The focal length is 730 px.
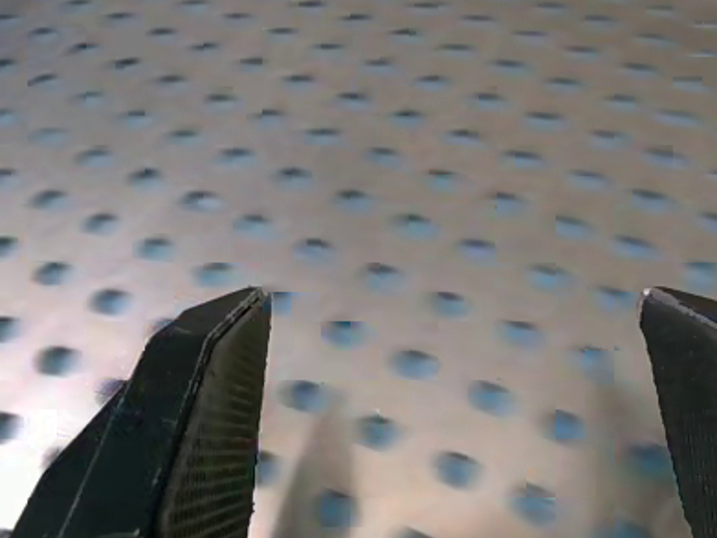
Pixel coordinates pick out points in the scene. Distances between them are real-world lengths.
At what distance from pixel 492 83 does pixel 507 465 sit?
0.327 ft

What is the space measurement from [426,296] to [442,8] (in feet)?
0.32

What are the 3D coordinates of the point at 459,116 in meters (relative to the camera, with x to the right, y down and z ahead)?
(0.025, -0.038, 0.177)

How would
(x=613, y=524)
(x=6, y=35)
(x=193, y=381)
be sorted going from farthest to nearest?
(x=6, y=35) > (x=613, y=524) > (x=193, y=381)

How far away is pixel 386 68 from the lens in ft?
0.61

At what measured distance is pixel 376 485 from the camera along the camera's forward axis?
127 mm

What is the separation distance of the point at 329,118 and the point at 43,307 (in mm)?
78

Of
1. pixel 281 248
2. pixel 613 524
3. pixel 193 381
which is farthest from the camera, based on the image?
pixel 281 248

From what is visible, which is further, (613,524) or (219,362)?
(613,524)

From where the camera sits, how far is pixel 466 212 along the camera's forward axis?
0.526 ft

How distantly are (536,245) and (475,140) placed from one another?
0.107 ft

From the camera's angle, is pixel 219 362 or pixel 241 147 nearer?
pixel 219 362

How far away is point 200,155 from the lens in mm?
171

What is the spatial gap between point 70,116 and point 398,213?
86 mm

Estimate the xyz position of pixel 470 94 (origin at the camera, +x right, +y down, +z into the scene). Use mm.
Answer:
(28, -44, 182)

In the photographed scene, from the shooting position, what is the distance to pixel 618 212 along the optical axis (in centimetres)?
16.0

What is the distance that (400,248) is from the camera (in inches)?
6.10

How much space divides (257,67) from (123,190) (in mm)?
50

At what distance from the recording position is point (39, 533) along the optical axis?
62 mm

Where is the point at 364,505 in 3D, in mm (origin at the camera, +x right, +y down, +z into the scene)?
(1, 40, 125)

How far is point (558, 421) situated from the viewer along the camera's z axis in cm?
13.3

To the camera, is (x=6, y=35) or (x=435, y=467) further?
(x=6, y=35)

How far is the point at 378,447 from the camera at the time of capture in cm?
13.0
